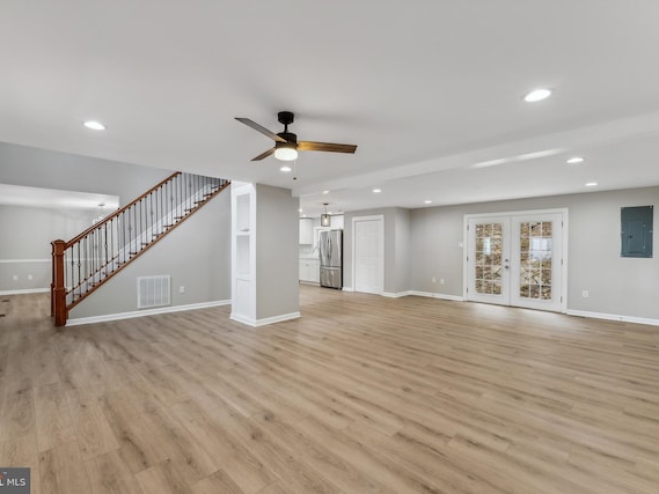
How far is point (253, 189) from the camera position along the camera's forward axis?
5.19 meters

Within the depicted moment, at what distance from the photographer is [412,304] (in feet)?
23.6

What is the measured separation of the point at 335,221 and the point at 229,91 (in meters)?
7.92

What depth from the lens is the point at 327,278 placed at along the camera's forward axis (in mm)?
9752

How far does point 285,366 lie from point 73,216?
9177 mm

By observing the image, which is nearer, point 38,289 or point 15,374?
point 15,374

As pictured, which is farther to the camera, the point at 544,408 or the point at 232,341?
the point at 232,341

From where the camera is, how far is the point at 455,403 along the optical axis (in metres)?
2.70

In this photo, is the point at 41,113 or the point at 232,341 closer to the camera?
the point at 41,113

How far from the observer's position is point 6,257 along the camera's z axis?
25.9 feet

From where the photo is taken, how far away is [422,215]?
8450mm

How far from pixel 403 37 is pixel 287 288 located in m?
4.55

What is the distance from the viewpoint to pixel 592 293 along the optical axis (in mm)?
6062

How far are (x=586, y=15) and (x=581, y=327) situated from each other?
540 centimetres

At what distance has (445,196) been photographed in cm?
648

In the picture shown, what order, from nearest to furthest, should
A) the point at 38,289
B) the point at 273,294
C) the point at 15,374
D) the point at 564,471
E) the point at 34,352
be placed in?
the point at 564,471, the point at 15,374, the point at 34,352, the point at 273,294, the point at 38,289

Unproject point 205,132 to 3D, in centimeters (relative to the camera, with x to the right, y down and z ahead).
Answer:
(-117, -108, 290)

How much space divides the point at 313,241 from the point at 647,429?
9.35 meters

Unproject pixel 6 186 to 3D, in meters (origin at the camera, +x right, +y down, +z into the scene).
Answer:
(-6.02, -1.12, 5.64)

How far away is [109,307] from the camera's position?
5.42m

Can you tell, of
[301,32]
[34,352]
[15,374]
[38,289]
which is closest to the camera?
[301,32]

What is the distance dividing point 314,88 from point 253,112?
623mm

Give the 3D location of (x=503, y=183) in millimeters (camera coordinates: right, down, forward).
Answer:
(2814, -1036, 5150)
